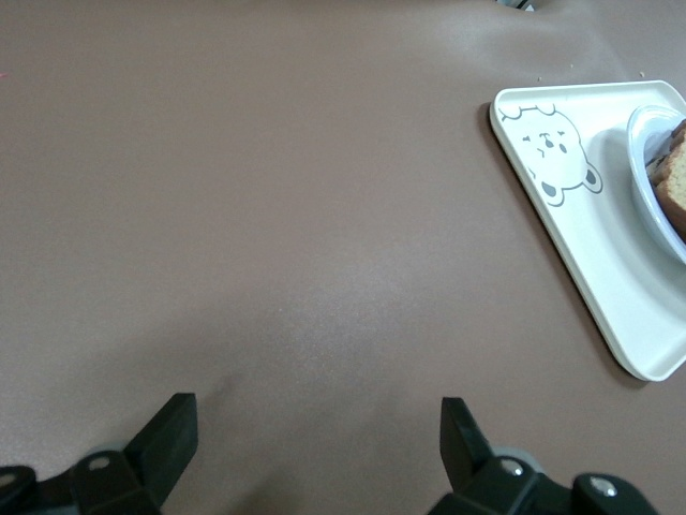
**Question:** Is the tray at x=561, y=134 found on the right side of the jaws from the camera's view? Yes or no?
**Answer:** Yes

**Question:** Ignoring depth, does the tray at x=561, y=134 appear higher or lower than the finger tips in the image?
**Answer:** Higher

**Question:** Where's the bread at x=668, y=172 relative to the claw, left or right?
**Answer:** right

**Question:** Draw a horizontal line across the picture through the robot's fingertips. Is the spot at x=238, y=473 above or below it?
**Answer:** Below

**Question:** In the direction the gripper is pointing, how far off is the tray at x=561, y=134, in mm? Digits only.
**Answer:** 255

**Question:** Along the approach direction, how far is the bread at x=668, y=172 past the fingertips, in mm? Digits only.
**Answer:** 213

